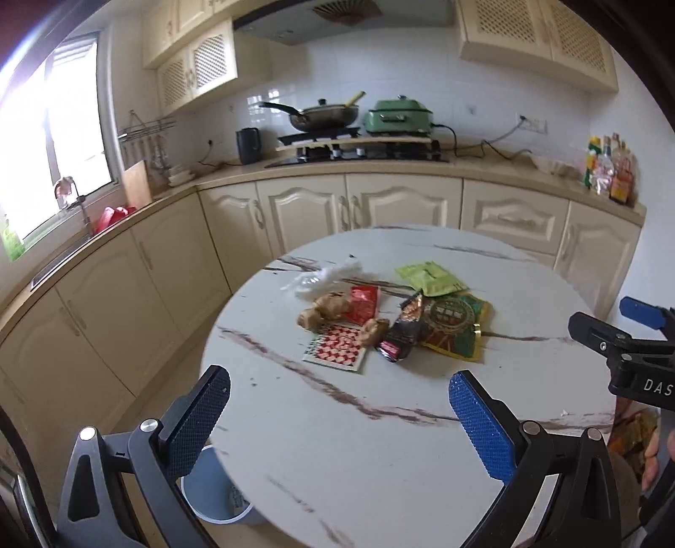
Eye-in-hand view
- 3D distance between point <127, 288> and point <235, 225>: 62.4 cm
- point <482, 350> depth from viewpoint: 25.4 cm
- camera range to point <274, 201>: 108.0 cm
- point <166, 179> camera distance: 144.3 cm
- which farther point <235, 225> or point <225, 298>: Point <225, 298>
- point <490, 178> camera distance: 71.5 cm
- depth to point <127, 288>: 89.4 cm
